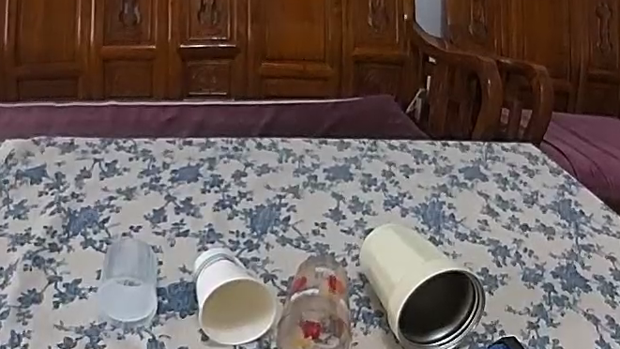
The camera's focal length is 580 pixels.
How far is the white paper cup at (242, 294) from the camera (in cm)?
51.8
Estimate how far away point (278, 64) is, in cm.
159.9
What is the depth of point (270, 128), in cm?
137.7
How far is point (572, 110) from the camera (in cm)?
163.8
